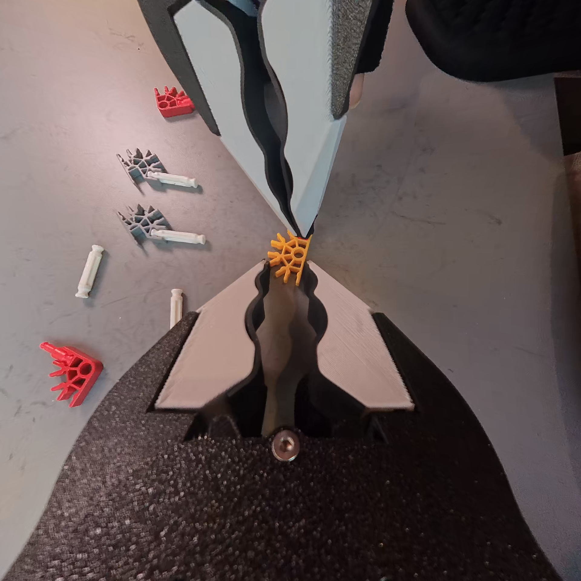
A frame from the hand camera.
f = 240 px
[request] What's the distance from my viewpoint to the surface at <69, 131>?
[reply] That's 0.182 m.
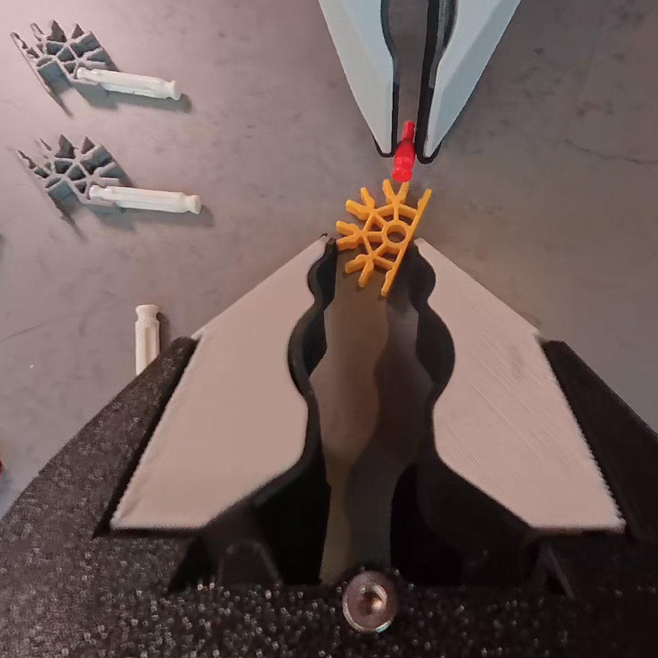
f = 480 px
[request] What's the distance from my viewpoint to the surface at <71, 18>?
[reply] That's 0.178 m.
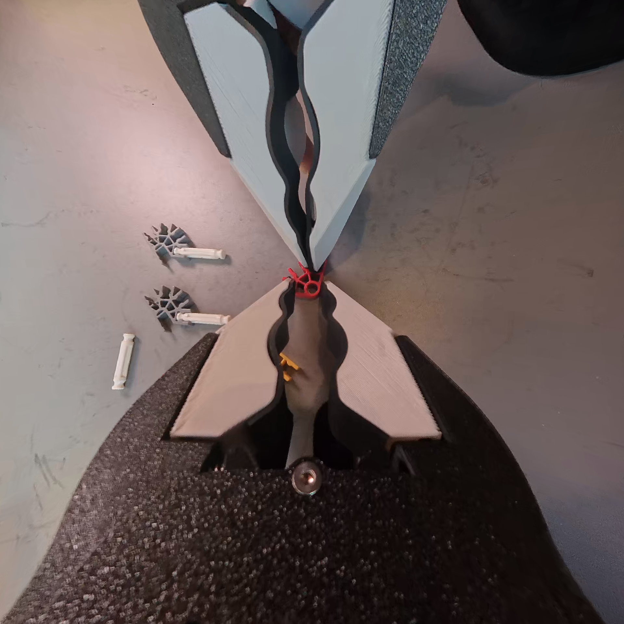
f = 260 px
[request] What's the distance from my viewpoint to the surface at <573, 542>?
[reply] That's 0.115 m.
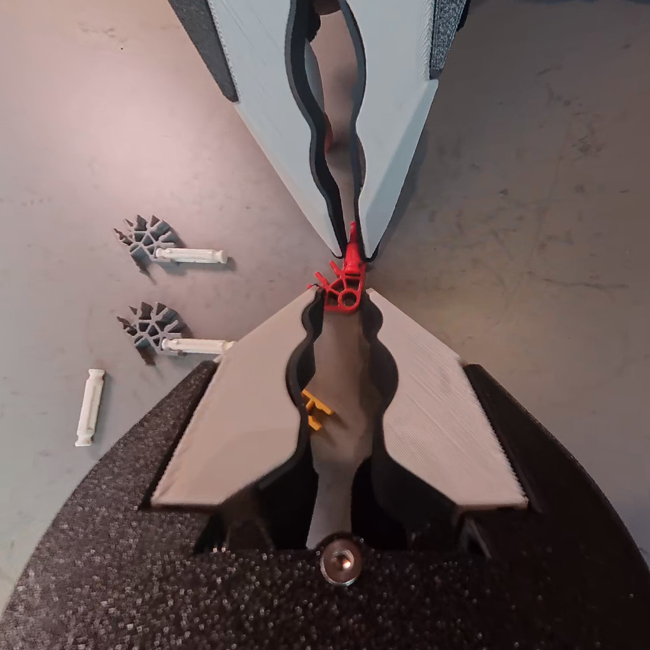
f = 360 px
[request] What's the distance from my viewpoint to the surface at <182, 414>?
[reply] That's 0.083 m.
